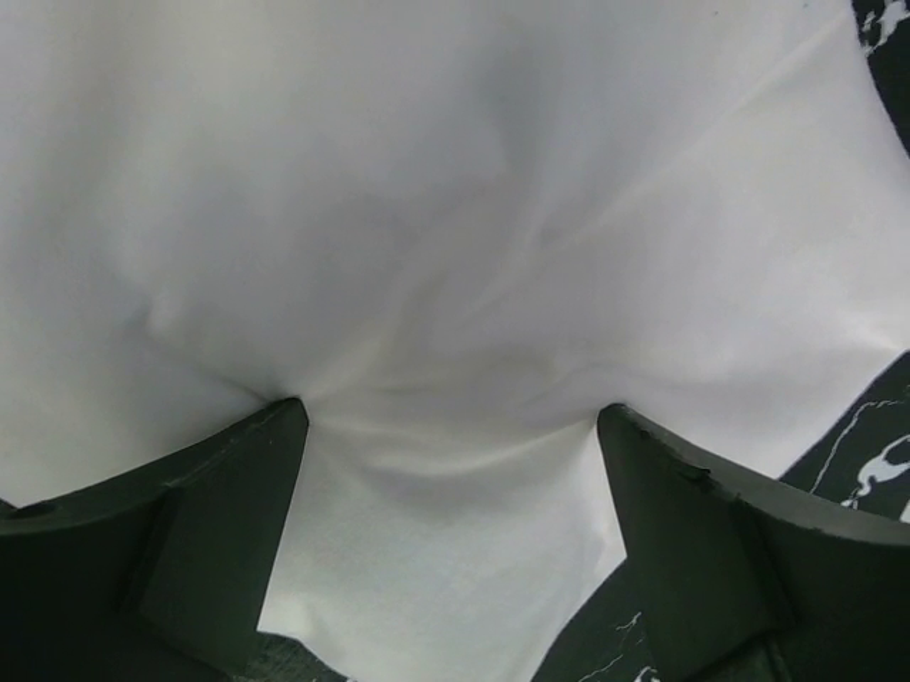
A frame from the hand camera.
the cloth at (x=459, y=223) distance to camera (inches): 5.3
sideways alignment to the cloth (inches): 0.1 right
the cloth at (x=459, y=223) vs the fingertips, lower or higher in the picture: higher
